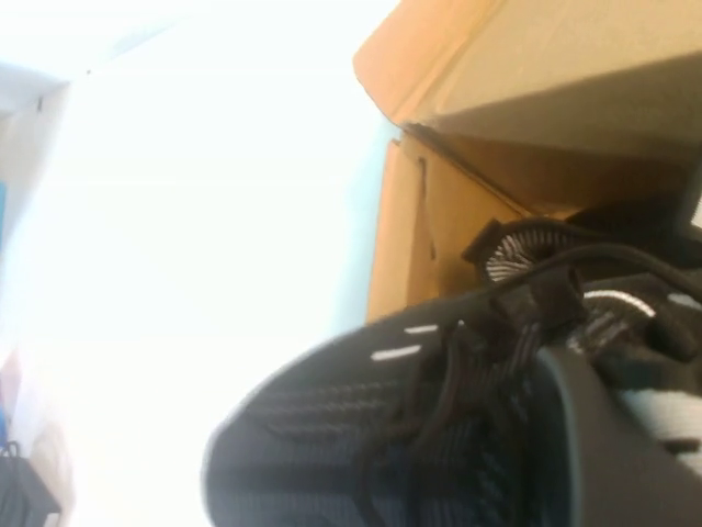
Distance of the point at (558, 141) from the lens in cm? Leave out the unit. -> 29.0
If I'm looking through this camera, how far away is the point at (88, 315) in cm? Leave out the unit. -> 74.2
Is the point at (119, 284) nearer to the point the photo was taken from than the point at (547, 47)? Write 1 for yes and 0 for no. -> 0
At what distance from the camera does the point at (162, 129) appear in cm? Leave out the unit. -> 72.7
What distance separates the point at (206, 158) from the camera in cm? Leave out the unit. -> 65.3
